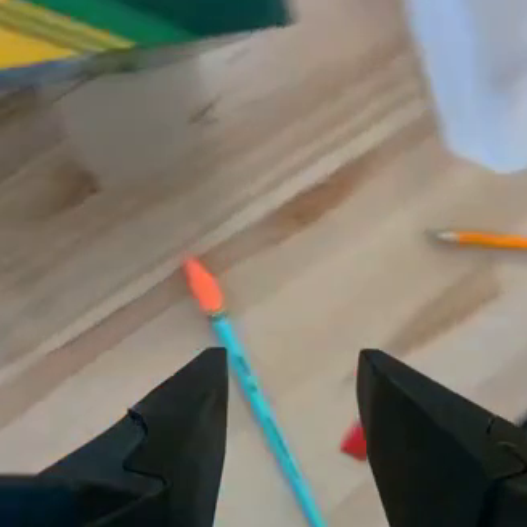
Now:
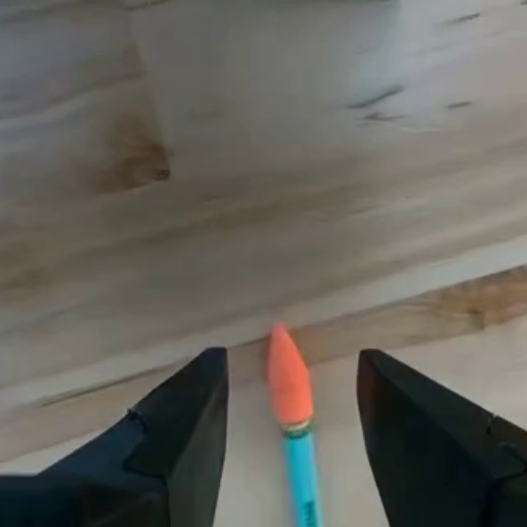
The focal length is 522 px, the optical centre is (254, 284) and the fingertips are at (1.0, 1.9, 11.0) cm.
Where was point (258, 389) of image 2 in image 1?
[187, 299]
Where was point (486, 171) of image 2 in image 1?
[279, 133]
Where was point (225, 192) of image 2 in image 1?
[137, 187]
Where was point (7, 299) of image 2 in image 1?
[24, 290]
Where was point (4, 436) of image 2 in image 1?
[43, 375]
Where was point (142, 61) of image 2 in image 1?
[66, 129]
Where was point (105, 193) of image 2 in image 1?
[65, 210]
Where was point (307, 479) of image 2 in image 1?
[234, 343]
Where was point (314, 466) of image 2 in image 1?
[236, 336]
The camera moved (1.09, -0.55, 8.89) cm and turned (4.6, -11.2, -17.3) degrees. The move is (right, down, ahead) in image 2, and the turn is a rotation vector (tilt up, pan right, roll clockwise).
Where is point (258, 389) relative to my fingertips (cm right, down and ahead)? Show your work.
In image 1: (187, 299)
Lens distortion: small
Without the rotation = (187, 299) rotated by (-4.6, 11.2, 17.3) degrees = (280, 335)
Shift in y = 335 - 389 = -54 px
Pixels from centre = 335 - 284 = 51 px
Depth = (focal length * move down - pixels from centre * move ahead) / shift = (522 * (-0.55) - 51 * 8.89) / (-54) = (-287.1 - 453.39) / (-54) = -740.49 / (-54) = 13.7 cm
Right of the camera = (x - centre x) * depth / focal length = (258 - 254) * 13.7 / 522 = 0.1 cm
Down from the camera = (y - centre y) * depth / focal length = (389 - 284) * 13.7 / 522 = 2.8 cm
From the fingertips = (right, down, depth) - fingertips = (0.1, 2.8, 13.7) - (1.0, 1.9, 11.0) = (-0.9, 0.9, 2.7) cm
Would closing now pinch that exact spot? no
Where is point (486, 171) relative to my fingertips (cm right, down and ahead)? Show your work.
In image 1: (279, 133)
Lens distortion: small
Without the rotation = (279, 133) rotated by (-4.6, 11.2, 17.3) degrees = (420, 202)
Shift in x = 420 - 486 = -66 px
Pixels from centre = 420 - 254 = 166 px
Depth = (focal length * move right - pixels from centre * move ahead) / shift = (522 * 1.09 - 166 * 8.89) / (-66) = (568.98 - 1475.74) / (-66) = -906.76 / (-66) = 13.7 cm
Right of the camera = (x - centre x) * depth / focal length = (486 - 254) * 13.7 / 522 = 6.1 cm
Down from the camera = (y - centre y) * depth / focal length = (171 - 284) * 13.7 / 522 = -3.0 cm
From the fingertips = (right, down, depth) - fingertips = (6.1, -3.0, 13.7) - (1.0, 1.9, 11.0) = (5.1, -4.9, 2.7) cm
Would closing now pinch that exact spot? no
